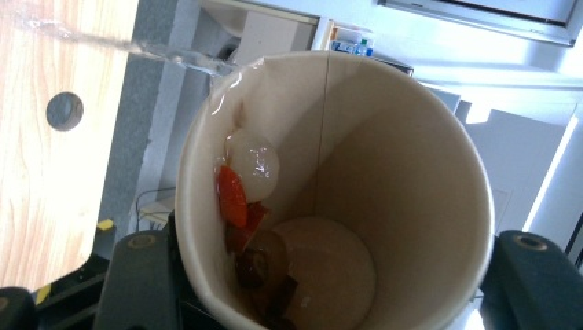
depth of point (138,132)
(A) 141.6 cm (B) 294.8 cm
A

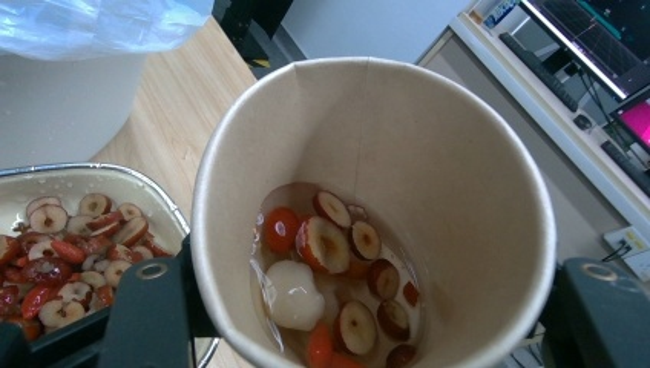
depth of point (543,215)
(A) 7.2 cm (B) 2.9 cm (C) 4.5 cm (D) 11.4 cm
A

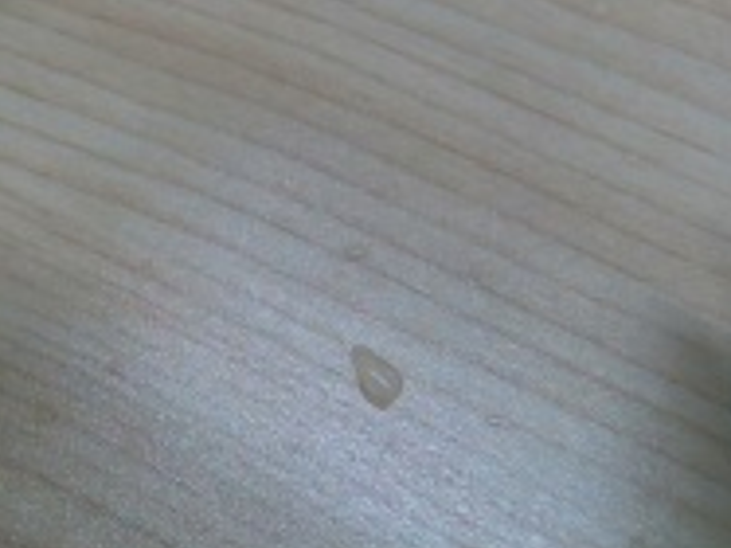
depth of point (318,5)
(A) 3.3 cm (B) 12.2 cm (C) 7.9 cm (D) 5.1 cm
B

